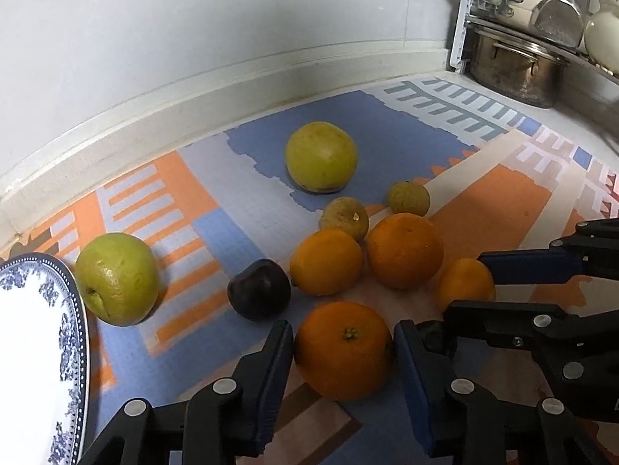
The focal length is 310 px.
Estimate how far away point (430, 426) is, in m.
0.066
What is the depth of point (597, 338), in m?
0.072
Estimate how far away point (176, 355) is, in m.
0.131
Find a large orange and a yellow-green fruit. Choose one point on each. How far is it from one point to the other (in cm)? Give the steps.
Large orange: at (345, 349), depth ~ 10.7 cm
Yellow-green fruit: at (319, 153), depth ~ 19.1 cm
Difference across the image ~ 9.8 cm
Depth difference = 19.1 - 10.7 = 8.4 cm
Distance = sqrt(difference across the image**2 + depth difference**2) = sqrt(9.8**2 + 8.4**2) = 12.9 cm
